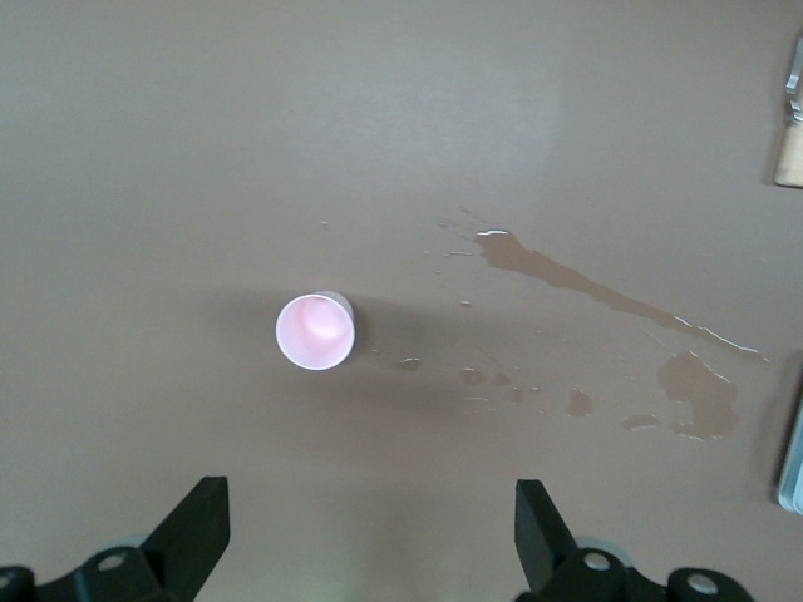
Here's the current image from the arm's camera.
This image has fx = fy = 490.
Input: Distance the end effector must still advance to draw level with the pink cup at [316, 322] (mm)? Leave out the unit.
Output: 390
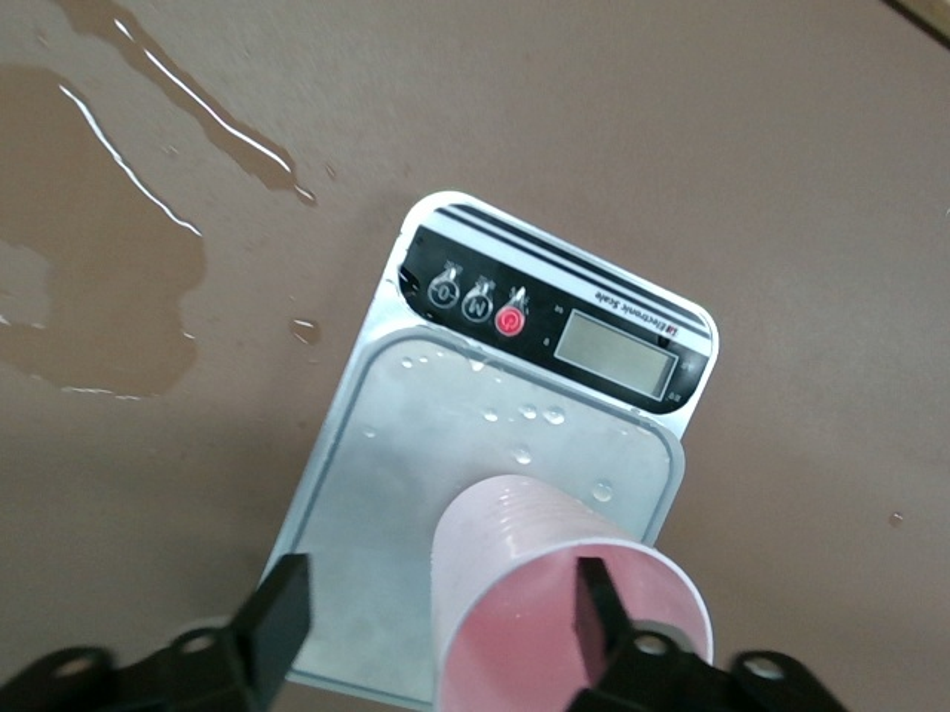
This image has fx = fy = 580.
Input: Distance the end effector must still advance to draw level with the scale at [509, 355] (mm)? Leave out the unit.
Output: 75
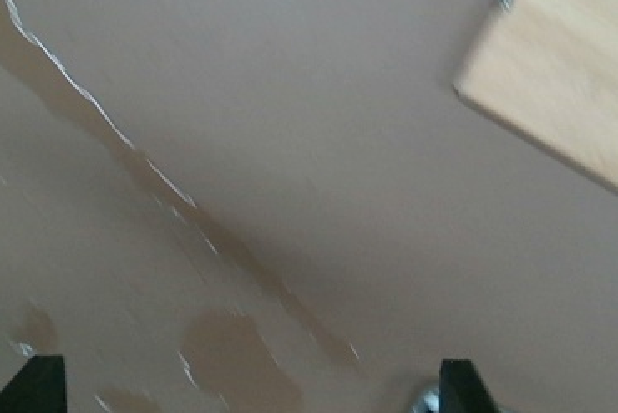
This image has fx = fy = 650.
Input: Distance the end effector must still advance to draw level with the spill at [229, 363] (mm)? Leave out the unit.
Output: 271
